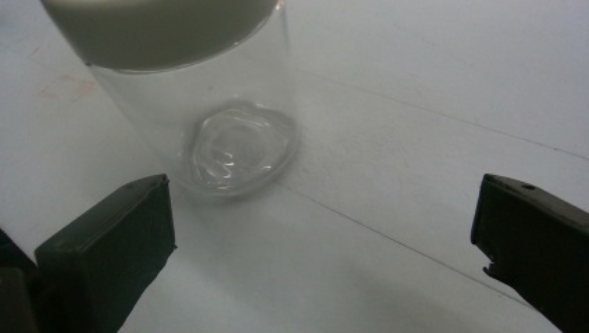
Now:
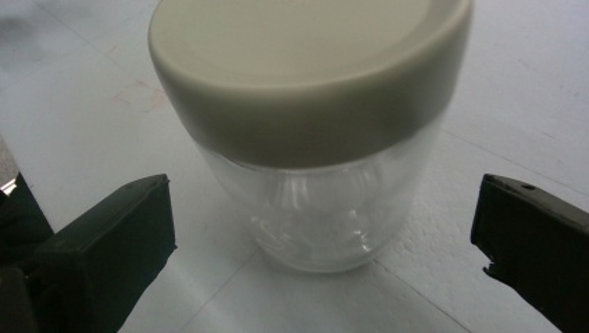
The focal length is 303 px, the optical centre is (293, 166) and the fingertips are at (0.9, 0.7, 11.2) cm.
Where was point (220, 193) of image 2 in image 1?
[147, 155]
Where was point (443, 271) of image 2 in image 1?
[333, 182]
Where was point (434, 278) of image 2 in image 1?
[324, 187]
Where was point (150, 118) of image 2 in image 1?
[78, 105]
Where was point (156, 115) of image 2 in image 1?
[84, 102]
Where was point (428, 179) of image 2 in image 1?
[315, 114]
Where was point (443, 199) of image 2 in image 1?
[334, 130]
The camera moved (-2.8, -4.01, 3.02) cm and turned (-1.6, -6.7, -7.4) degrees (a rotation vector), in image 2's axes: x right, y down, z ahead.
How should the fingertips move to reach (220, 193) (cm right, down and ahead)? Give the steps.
In image 1: (147, 155)
Lens distortion: small
With the camera's turn undone = (147, 155) rotated by (1.6, 6.7, 7.4) degrees = (191, 132)
Disparity in y = 132 - 193 = -61 px
Pixels from centre = 132 - 166 = -34 px
Depth = (focal length * move down - pixels from centre * move ahead) / disparity = (303 * (-4.01) - (-34) * 3.02) / (-61) = (-1215.03 - (-102.68)) / (-61) = -1112.35 / (-61) = 18.2 cm
Right of the camera = (x - centre x) * depth / focal length = (220 - 293) * 18.2 / 303 = -4.4 cm
Down from the camera = (y - centre y) * depth / focal length = (193 - 166) * 18.2 / 303 = 1.6 cm
From the fingertips = (right, down, depth) - fingertips = (-4.4, 1.6, 18.2) - (0.9, 0.7, 11.2) = (-5.3, 0.9, 7.0) cm
Would the fingertips close on that exact spot? no
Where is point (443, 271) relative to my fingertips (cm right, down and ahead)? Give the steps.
In image 1: (333, 182)
Lens distortion: small
With the camera's turn undone = (333, 182) rotated by (1.6, 6.7, 7.4) degrees = (368, 181)
Disparity in y = 181 - 271 = -90 px
Pixels from centre = 181 - 166 = 15 px
Depth = (focal length * move down - pixels from centre * move ahead) / disparity = (303 * (-4.01) - 15 * 3.02) / (-90) = (-1215.03 - 45.3) / (-90) = -1260.33 / (-90) = 14.0 cm
Right of the camera = (x - centre x) * depth / focal length = (443 - 293) * 14.0 / 303 = 6.9 cm
Down from the camera = (y - centre y) * depth / focal length = (271 - 166) * 14.0 / 303 = 4.9 cm
From the fingertips = (right, down, depth) - fingertips = (6.9, 4.9, 14.0) - (0.9, 0.7, 11.2) = (6.0, 4.2, 2.8) cm
Would the fingertips close on that exact spot? no
